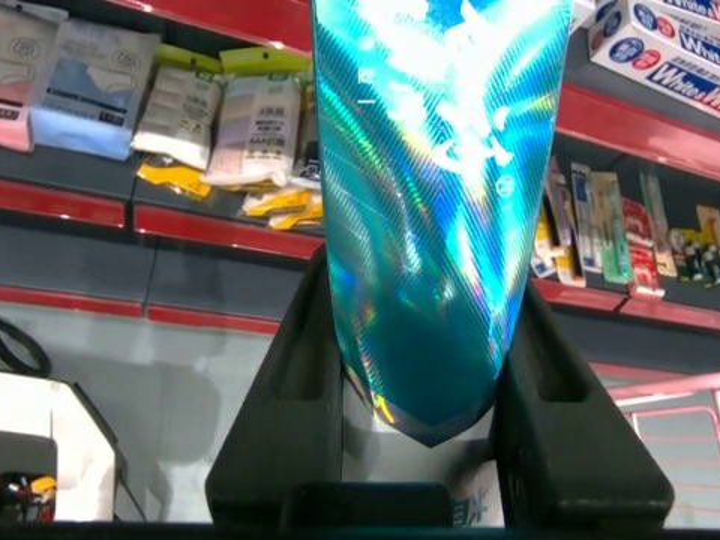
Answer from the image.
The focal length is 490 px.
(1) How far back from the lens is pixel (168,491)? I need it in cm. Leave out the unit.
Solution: 105.4
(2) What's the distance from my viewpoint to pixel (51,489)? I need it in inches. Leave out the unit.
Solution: 33.0
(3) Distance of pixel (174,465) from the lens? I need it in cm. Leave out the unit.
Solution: 106.9
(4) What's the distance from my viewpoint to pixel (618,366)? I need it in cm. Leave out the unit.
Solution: 136.4
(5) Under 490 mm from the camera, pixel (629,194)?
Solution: no
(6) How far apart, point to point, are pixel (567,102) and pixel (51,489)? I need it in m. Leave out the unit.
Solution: 0.971
